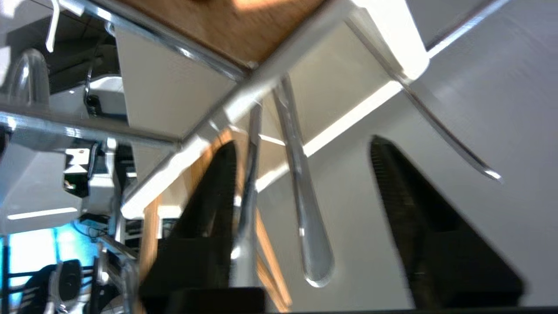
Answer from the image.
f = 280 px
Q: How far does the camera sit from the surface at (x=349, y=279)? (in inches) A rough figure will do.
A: ~19in.
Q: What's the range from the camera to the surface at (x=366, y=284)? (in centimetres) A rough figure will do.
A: ~50cm.
